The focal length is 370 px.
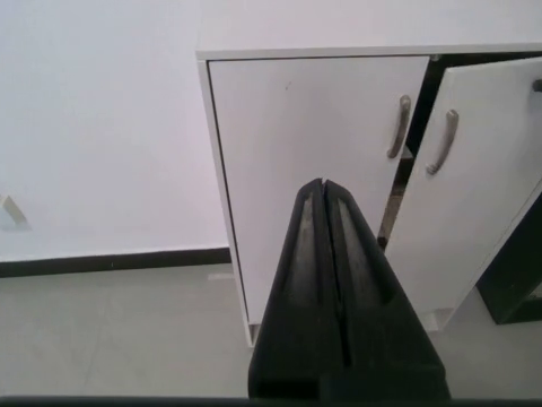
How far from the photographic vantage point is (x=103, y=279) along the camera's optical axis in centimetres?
106.0

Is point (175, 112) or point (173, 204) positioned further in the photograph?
point (173, 204)

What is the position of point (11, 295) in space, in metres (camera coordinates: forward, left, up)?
(1.041, 0.696, -0.249)

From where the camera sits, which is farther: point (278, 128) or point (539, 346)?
point (539, 346)

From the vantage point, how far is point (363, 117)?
1.418 feet

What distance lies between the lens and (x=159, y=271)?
1.070m

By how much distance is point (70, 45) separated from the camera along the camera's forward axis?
64.6 centimetres

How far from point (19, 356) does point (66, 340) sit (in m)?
0.105

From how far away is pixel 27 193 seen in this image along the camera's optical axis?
871 millimetres

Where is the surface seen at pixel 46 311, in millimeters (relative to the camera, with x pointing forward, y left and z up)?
(1008, 586, -283)

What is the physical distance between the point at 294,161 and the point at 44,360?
85.1 cm

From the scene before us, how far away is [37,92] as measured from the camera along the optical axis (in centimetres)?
69.9

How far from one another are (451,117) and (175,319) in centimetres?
82.3

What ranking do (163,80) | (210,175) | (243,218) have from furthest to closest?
(210,175)
(163,80)
(243,218)

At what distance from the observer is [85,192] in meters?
0.876

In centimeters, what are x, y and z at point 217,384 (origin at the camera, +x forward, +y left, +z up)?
(87.3, 12.4, -42.3)

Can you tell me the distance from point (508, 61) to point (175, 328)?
0.896 m

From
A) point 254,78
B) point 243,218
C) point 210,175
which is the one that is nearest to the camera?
point 254,78

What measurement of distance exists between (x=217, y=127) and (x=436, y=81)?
0.851 feet

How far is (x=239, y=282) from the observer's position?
663 mm

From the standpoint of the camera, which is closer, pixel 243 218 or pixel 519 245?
pixel 243 218

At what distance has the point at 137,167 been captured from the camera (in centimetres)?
82.9

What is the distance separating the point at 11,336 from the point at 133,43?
2.641 ft
